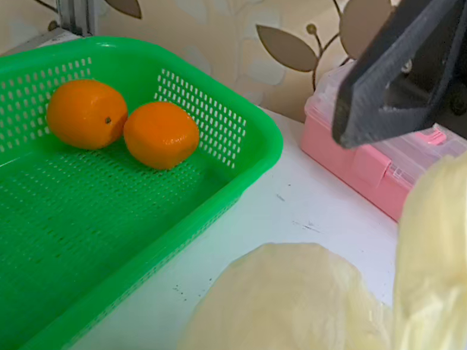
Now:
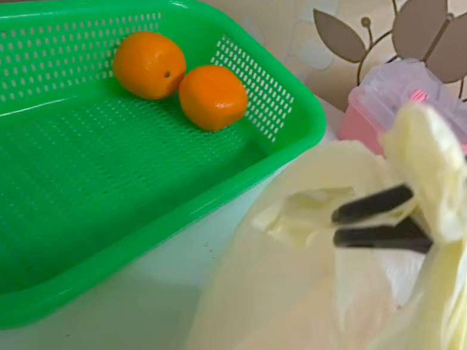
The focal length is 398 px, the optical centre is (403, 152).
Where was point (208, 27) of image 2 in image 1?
[145, 63]
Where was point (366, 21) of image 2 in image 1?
[311, 27]
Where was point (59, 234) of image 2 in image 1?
[13, 309]
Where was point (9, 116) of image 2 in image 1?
out of view
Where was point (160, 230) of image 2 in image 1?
[118, 285]
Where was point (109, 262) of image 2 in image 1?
[64, 330]
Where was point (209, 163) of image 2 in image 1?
[168, 203]
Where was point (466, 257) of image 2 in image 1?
moved
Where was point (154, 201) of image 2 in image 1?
[113, 254]
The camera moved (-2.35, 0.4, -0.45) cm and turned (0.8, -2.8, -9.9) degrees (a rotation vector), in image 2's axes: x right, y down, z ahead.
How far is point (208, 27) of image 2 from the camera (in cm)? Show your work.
In image 1: (145, 63)
Lens distortion: small, but non-square pixels can throw off triangulation
Depth by eye ≈ 51.9 cm
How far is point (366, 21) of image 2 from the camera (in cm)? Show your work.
In image 1: (311, 27)
Lens distortion: small, but non-square pixels can throw off triangulation
Depth by eye ≈ 66.9 cm
